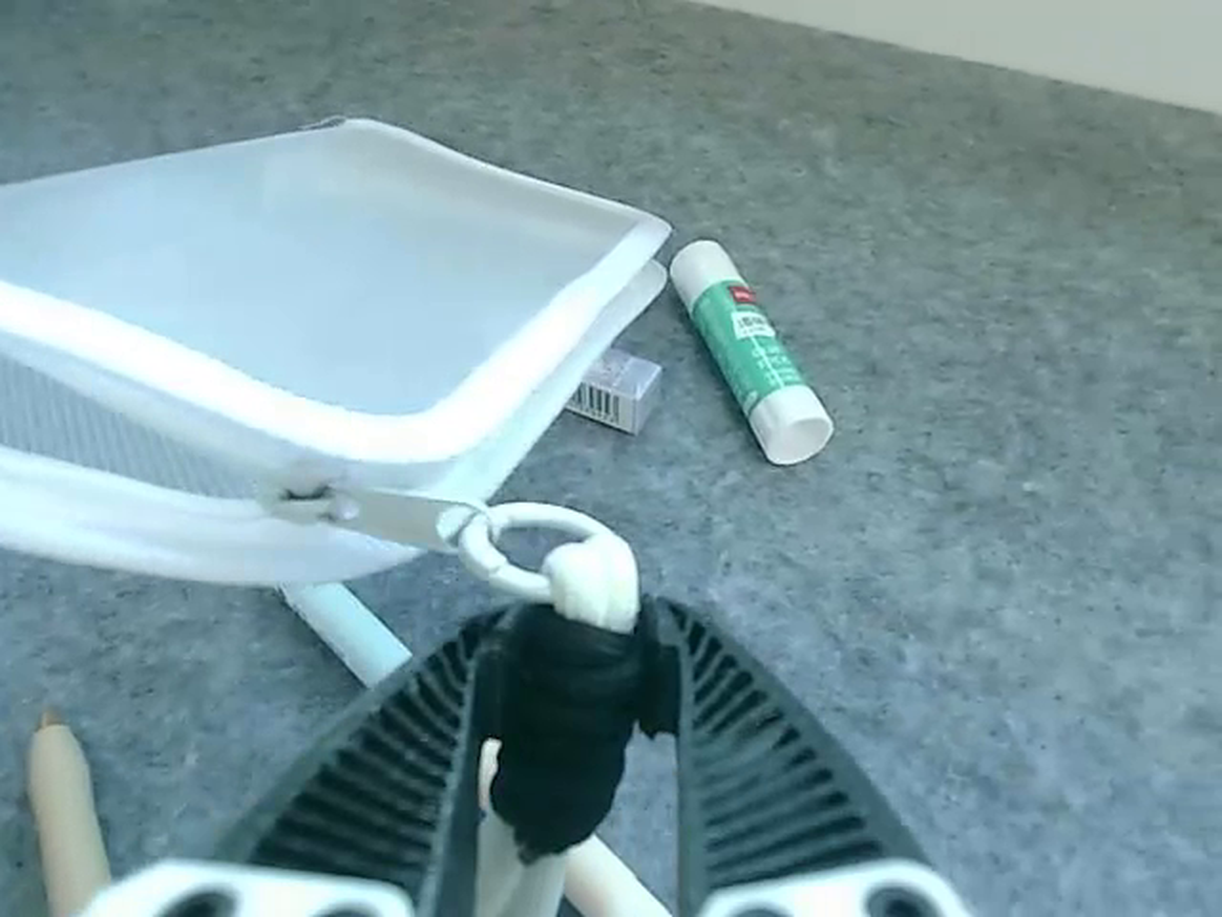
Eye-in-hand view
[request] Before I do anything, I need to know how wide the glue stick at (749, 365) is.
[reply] 19mm
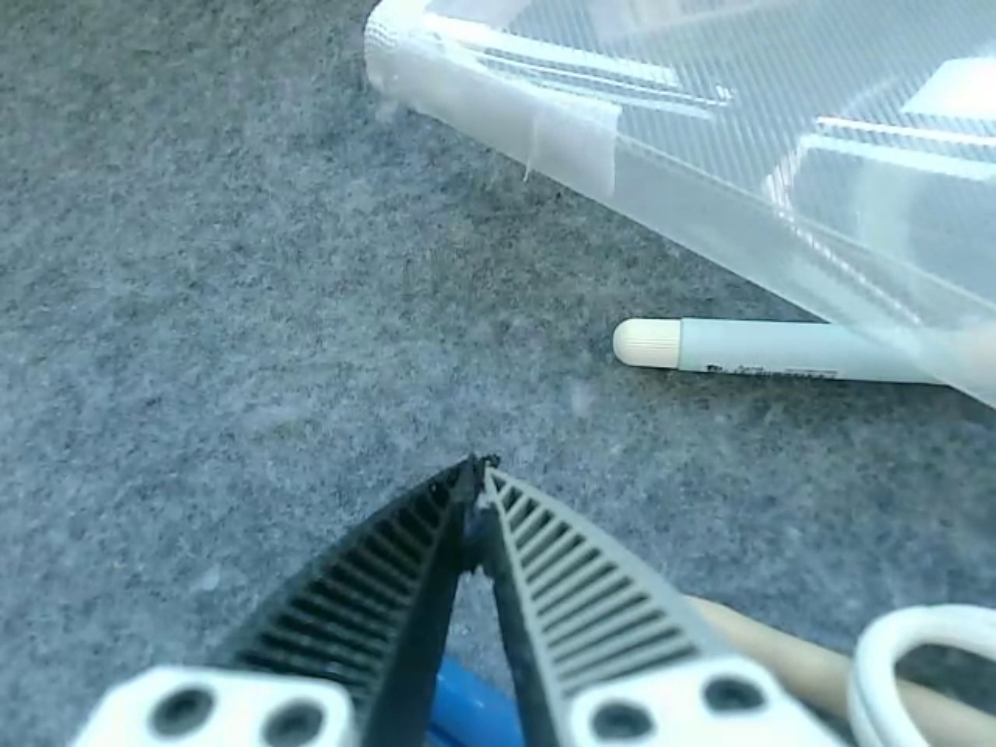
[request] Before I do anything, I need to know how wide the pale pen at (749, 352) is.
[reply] 13mm
